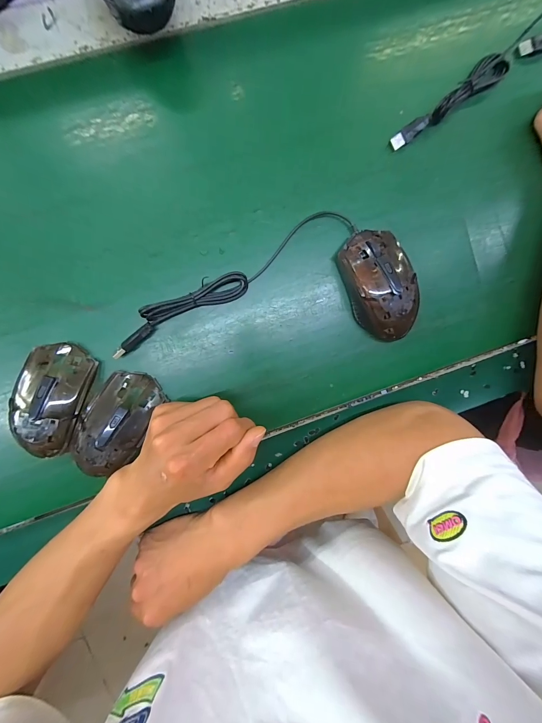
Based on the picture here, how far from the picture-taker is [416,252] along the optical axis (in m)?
0.321

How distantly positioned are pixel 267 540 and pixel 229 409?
0.136 m

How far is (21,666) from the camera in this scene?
24.5cm

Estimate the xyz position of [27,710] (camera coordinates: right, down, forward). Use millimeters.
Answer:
(-196, 281, 237)

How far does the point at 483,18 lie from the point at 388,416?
0.423 meters

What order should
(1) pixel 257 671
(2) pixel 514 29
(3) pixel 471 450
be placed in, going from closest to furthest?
(3) pixel 471 450 → (1) pixel 257 671 → (2) pixel 514 29

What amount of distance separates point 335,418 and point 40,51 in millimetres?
448

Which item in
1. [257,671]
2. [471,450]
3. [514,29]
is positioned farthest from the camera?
[514,29]

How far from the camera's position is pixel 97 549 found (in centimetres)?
25.1

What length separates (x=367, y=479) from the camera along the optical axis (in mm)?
253

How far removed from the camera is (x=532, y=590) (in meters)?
0.162

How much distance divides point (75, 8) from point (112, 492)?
1.463 ft

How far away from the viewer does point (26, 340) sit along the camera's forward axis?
28.6 centimetres

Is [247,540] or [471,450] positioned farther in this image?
[247,540]

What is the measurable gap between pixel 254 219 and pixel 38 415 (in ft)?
0.891

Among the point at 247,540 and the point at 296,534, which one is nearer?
the point at 247,540

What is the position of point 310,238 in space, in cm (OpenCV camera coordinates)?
(4.0, -12.6, 30.1)

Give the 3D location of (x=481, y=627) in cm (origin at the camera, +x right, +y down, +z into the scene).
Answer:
(12.6, 15.8, 17.6)

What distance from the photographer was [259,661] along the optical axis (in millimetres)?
255

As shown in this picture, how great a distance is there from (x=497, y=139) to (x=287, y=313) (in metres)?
0.297

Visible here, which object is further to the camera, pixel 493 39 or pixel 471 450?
pixel 493 39

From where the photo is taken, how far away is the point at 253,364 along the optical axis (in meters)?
0.307

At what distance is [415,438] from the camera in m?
0.251
